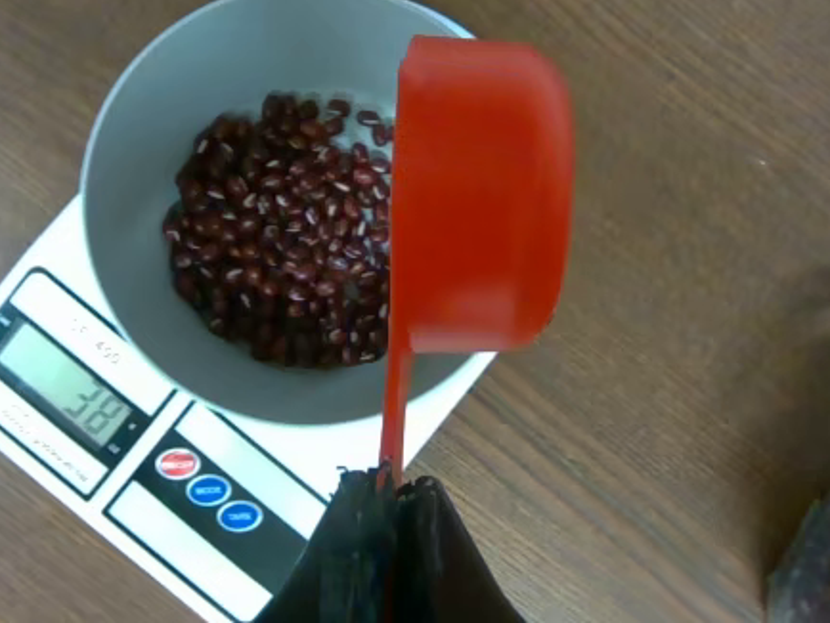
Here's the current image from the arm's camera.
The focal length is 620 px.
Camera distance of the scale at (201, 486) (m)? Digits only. 0.220
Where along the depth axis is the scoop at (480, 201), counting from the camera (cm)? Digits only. 9.2
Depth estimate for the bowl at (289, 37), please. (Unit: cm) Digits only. 18.4
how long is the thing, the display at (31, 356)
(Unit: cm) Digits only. 5.0
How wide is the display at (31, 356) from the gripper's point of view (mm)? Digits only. 17
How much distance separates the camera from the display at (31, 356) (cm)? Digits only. 22.0
